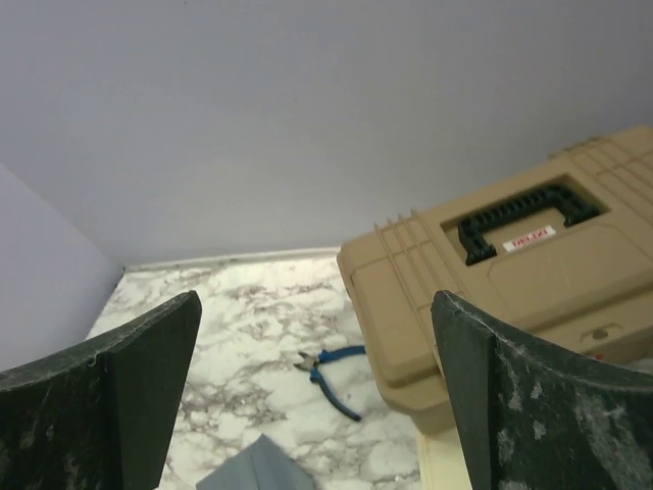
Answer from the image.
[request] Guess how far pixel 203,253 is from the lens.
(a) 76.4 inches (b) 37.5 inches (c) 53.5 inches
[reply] b
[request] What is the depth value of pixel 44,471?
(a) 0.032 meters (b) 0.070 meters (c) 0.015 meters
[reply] b
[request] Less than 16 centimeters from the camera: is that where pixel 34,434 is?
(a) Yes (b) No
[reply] a
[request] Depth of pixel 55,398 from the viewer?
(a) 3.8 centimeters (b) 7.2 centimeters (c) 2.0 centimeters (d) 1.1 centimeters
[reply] b
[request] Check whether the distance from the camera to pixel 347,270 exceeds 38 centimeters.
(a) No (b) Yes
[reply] b
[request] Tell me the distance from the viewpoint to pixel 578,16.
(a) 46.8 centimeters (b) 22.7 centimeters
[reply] a
